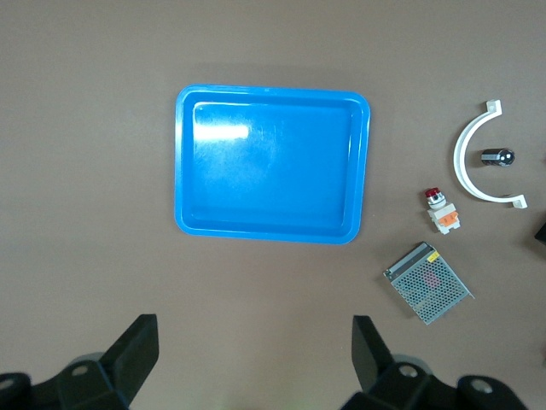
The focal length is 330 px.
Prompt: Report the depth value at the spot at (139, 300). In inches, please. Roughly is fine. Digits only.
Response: 26

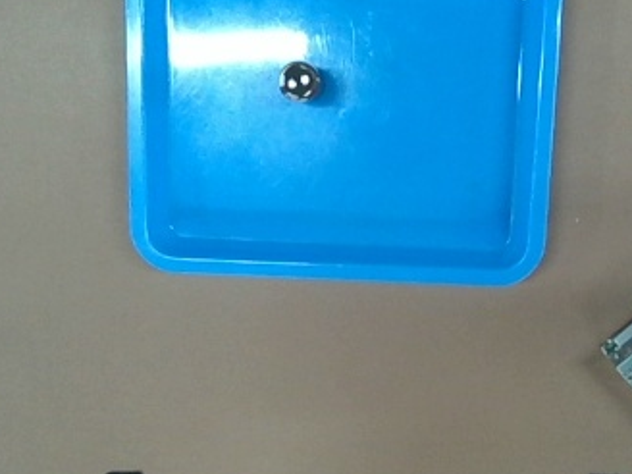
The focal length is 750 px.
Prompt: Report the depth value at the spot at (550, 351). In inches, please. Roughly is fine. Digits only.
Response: 25

